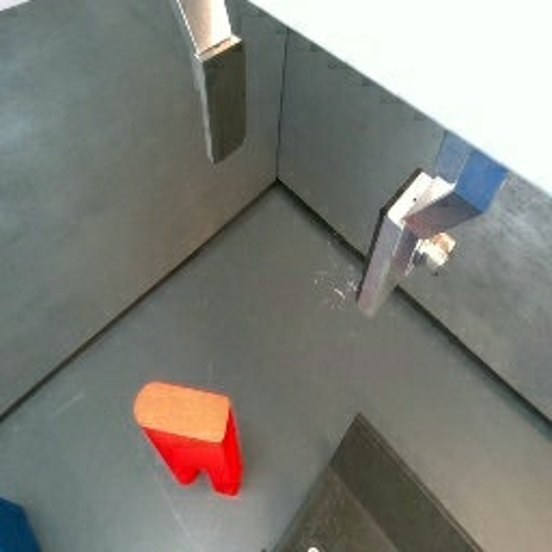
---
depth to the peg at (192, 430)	18.0 centimeters
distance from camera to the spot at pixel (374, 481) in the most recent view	24.2 centimeters
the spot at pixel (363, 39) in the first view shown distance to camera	7.8 centimeters
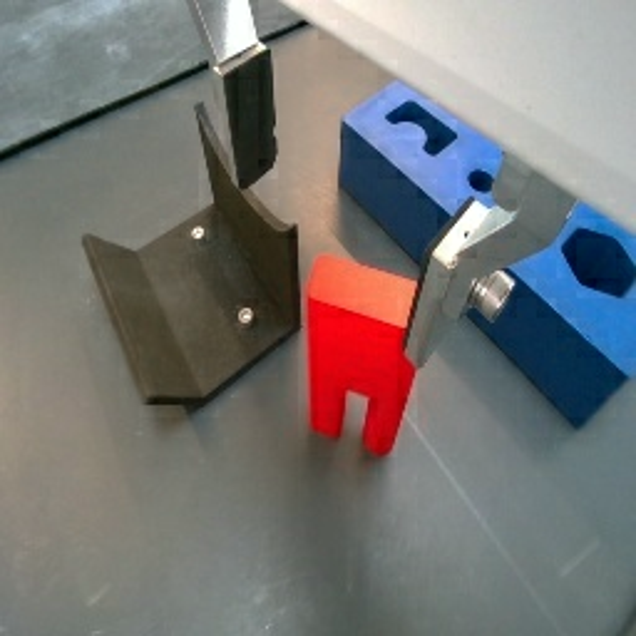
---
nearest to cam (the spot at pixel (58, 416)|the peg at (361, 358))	the peg at (361, 358)
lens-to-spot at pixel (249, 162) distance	15.5 centimeters
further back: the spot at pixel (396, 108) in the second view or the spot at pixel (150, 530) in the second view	the spot at pixel (396, 108) in the second view
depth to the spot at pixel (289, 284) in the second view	24.6 centimeters
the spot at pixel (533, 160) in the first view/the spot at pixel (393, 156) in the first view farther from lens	the spot at pixel (393, 156) in the first view
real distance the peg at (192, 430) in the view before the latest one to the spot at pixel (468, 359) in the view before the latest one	26.1 centimeters
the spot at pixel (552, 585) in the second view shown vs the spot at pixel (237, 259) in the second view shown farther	the spot at pixel (237, 259) in the second view shown
